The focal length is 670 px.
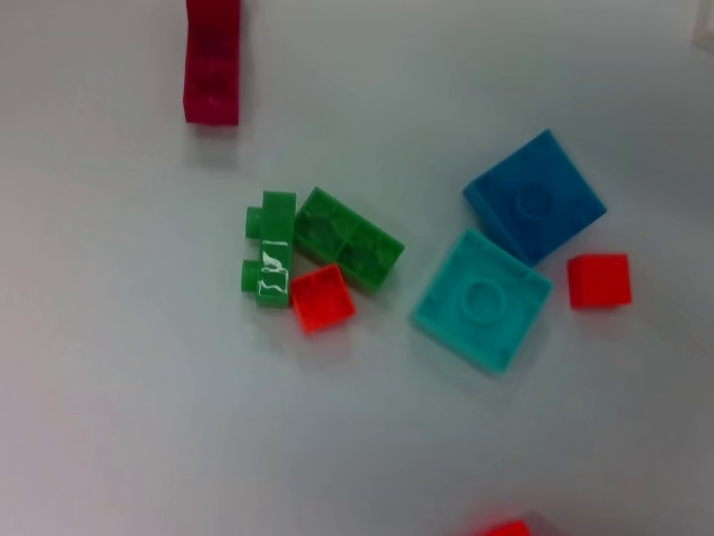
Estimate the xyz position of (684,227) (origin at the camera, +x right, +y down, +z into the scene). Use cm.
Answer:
(10.6, -1.5, 22.6)

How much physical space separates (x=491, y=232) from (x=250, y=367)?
3.33 inches

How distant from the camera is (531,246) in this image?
0.21 meters

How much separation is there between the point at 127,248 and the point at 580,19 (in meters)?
0.17

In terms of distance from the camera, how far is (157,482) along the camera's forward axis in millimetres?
185

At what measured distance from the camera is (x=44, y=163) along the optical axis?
19.7cm

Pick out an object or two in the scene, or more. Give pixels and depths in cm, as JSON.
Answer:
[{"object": "teal square block", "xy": [482, 299], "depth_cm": 20.1}, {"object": "dark red brick", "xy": [212, 61], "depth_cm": 20.1}]

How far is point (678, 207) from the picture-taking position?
22.7cm

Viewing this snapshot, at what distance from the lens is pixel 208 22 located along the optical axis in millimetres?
203

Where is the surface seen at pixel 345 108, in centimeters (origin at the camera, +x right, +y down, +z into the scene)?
(-0.6, -5.2, 21.6)

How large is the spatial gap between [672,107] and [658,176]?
1.03 inches

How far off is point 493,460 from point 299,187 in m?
0.10

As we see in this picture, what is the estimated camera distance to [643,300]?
219 mm

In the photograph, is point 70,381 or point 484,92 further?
point 484,92

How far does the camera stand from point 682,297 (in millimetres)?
221

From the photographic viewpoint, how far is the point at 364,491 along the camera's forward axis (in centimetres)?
19.4

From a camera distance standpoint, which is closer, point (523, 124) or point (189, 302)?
point (189, 302)
